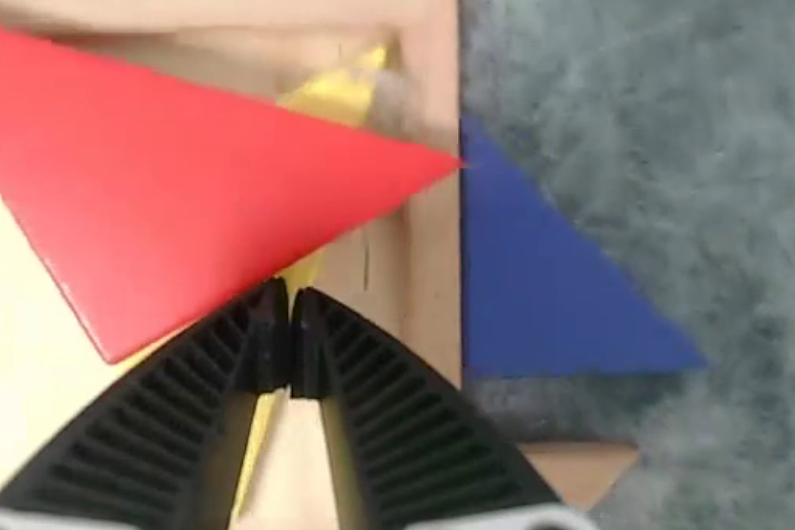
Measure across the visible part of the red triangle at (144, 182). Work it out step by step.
Physical size ≈ 4.6 cm
Endpoints: (98, 346), (174, 78)
Size in the image = √((174 - 98)² + (346 - 78)²) = 279 px
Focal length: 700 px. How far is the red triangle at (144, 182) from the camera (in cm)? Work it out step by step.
Distance from the camera = focal length × physical size / size in the image = 700 × 4.6 / 279 = 11.5 cm
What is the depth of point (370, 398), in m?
0.100
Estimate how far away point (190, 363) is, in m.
0.104
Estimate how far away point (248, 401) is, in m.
0.109
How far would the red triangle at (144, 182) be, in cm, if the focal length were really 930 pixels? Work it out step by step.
Distance from the camera = focal length × physical size / size in the image = 930 × 4.6 / 279 = 15.3 cm
